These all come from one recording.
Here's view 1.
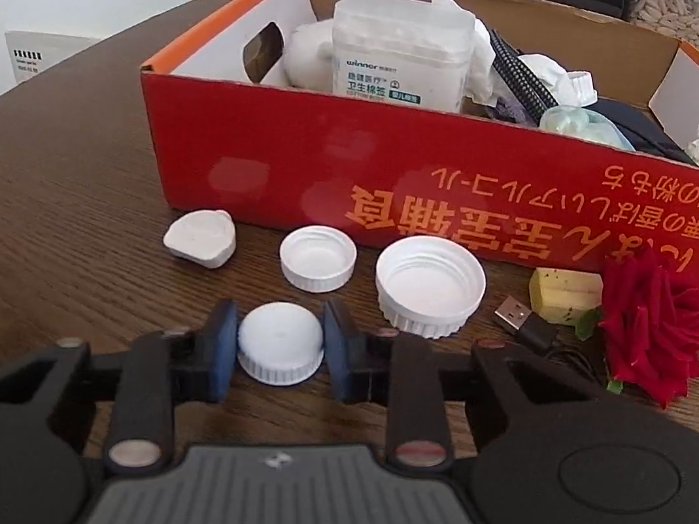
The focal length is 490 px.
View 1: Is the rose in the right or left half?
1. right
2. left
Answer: 1. right
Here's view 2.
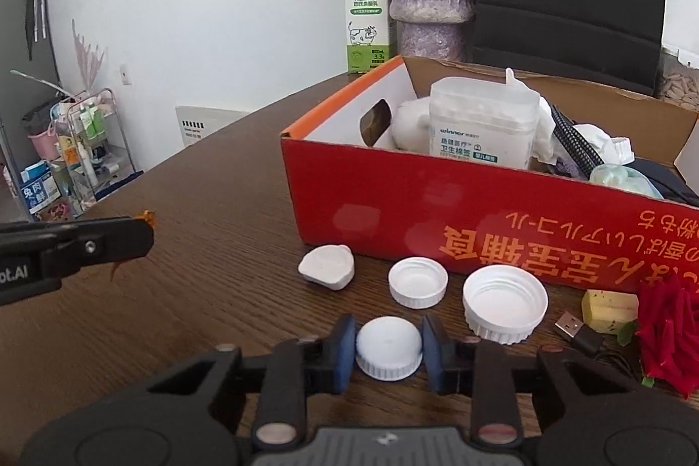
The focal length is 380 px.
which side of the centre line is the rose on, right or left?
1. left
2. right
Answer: 2. right
